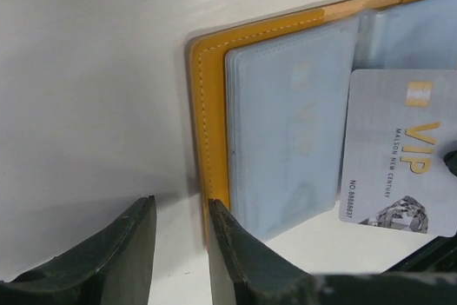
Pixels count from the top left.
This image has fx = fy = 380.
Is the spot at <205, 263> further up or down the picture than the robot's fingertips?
down
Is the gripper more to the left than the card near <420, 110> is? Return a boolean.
true
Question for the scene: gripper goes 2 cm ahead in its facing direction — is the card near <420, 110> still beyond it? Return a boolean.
true
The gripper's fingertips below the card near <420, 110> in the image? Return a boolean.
true
